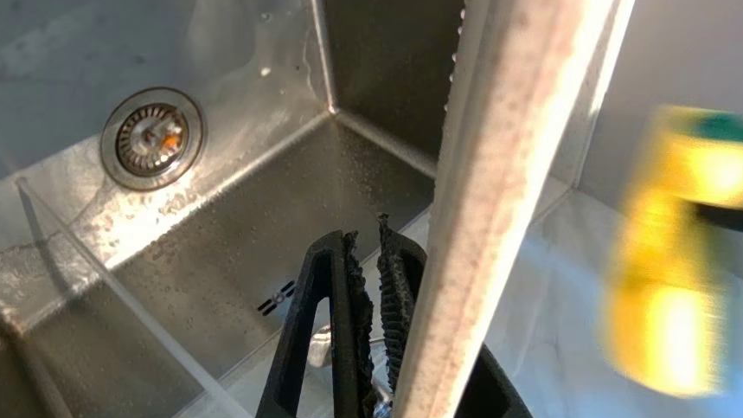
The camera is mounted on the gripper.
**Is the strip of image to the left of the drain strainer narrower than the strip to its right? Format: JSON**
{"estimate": "yes"}

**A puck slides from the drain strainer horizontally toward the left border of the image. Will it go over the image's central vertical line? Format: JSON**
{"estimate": "no"}

